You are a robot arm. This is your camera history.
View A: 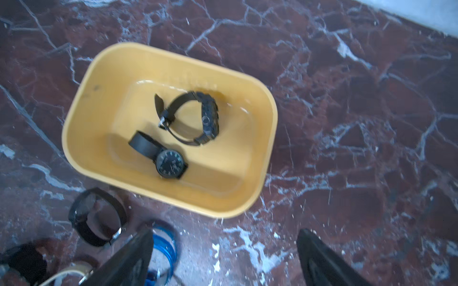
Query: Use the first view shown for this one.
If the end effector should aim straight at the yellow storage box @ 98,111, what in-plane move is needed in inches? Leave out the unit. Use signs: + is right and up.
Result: [-7.0, 1.0]
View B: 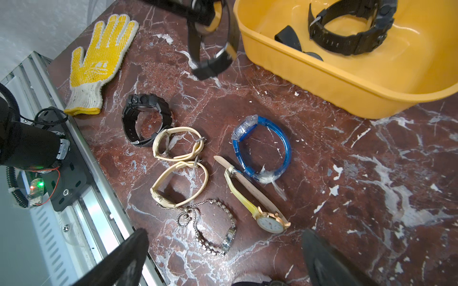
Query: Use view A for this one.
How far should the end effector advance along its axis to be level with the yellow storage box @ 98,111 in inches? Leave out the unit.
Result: 6.3
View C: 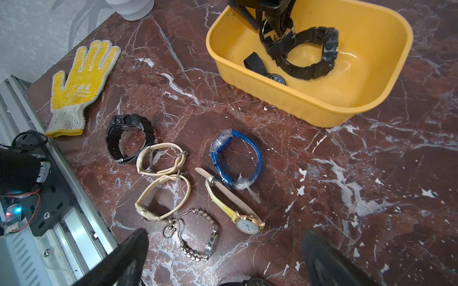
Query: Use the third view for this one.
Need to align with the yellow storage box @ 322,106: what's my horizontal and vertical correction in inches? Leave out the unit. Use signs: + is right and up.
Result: [4.3, 1.7]
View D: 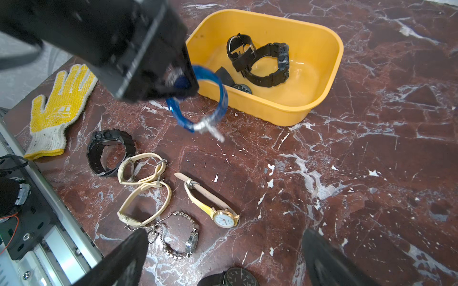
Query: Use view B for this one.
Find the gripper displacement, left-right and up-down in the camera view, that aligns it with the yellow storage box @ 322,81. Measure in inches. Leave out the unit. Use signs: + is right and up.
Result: [4.4, 2.5]
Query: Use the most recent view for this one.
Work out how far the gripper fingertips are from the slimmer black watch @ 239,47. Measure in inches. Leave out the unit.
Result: 13.5
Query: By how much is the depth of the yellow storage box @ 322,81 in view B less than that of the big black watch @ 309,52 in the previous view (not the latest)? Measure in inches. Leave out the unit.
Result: 3.7
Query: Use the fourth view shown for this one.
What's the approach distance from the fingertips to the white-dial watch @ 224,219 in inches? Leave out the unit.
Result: 3.5
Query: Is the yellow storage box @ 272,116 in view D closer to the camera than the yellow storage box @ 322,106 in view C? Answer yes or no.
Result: no
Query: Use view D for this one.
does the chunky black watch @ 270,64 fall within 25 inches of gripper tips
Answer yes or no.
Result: yes
